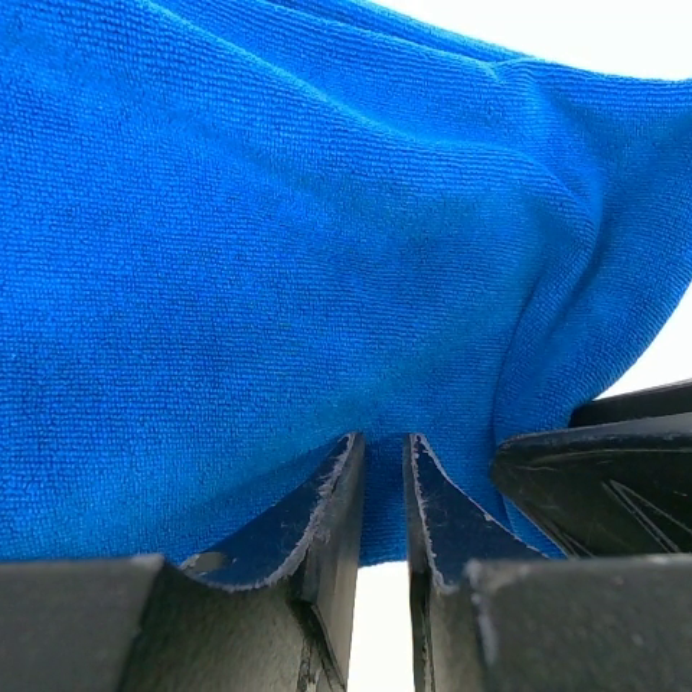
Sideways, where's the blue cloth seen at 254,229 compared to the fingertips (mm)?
29 millimetres to the left
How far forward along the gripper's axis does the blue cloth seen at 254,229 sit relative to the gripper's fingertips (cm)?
around 2.7 centimetres
